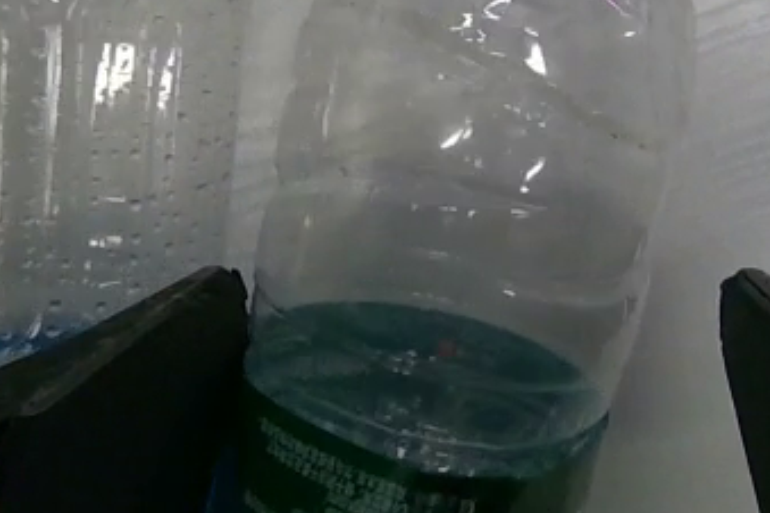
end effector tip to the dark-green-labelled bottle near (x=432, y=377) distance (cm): 2.7
